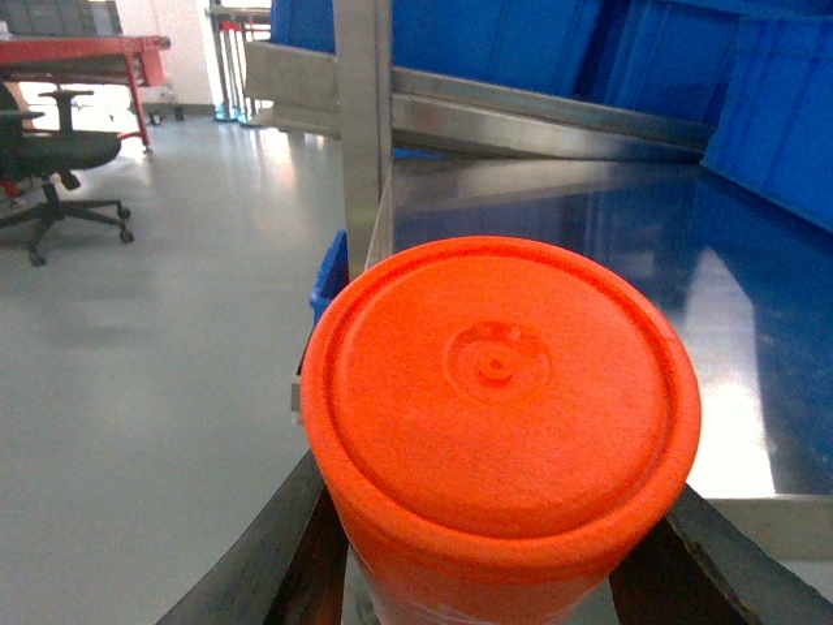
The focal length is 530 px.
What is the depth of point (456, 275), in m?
0.071
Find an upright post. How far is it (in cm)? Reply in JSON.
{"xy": [366, 117], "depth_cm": 65.5}
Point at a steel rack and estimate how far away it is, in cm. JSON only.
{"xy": [521, 110], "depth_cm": 69.0}
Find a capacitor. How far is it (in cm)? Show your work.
Location: (501, 392)
Endpoints: (330, 496), (686, 354)
Size in pixels = sqrt((686 - 330)**2 + (496 - 354)**2) = 383 px
Physical size ~ 4.7 cm
Distance from the camera = focal length * physical size / size in pixels = 530 * 4.7 / 383 = 6.5 cm
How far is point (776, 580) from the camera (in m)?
0.061
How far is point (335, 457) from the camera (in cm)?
6.1
